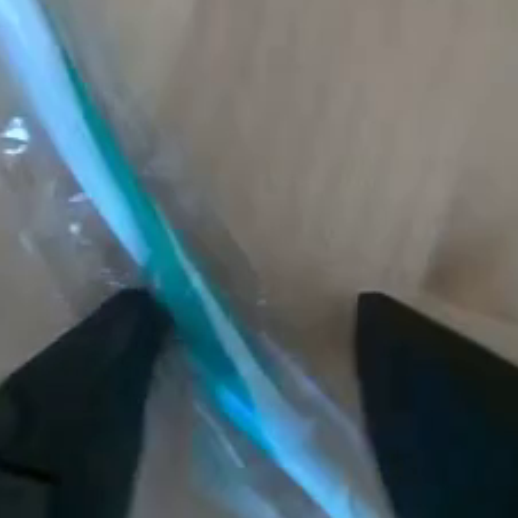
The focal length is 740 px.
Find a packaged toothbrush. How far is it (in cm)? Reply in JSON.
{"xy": [113, 228], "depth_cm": 10.0}
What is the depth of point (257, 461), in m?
0.104
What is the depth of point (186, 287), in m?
0.100
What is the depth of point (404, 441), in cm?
8.8
